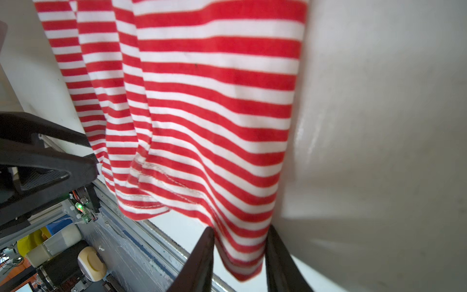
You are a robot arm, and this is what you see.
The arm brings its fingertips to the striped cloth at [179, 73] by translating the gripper 2.6 cm left, 8.0 cm up and 1.8 cm forward.
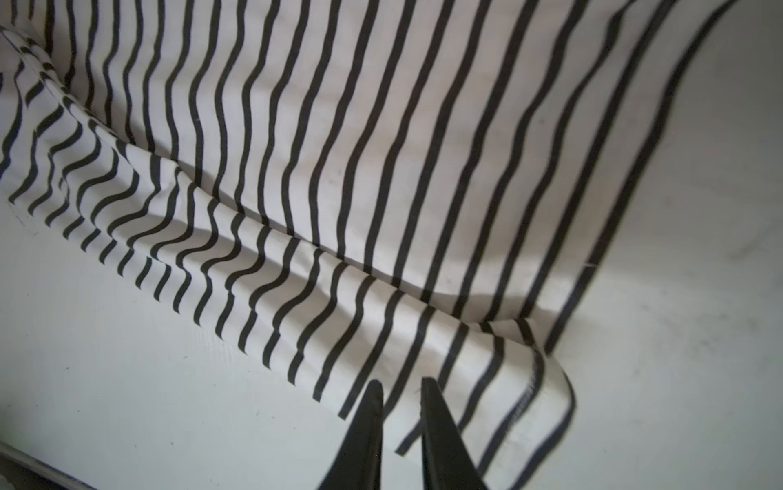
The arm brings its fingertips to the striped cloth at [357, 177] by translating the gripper 2.2 cm left, 4.7 cm up and 8.9 cm forward.
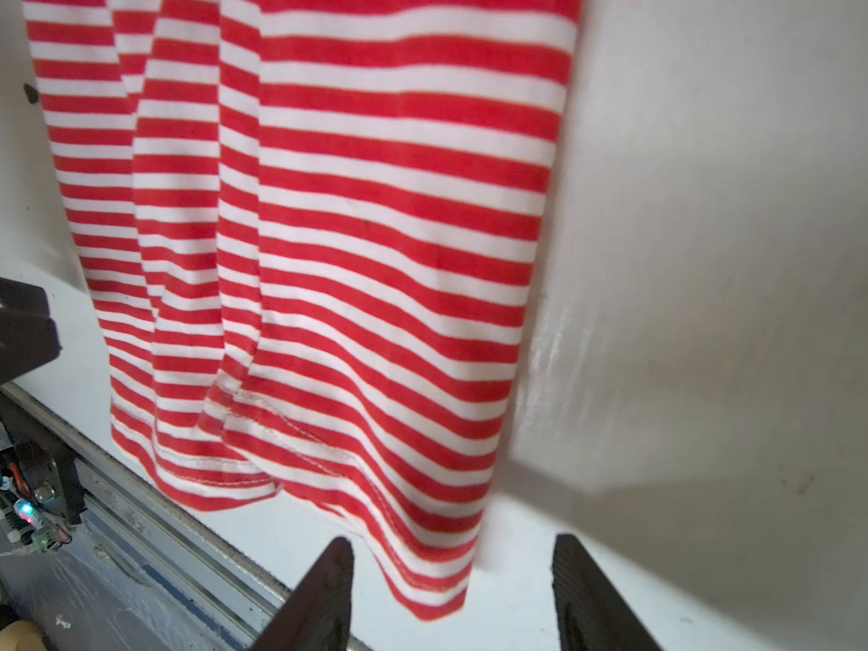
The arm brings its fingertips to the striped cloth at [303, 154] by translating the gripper 3.5 cm left, 8.2 cm up and 4.1 cm forward.
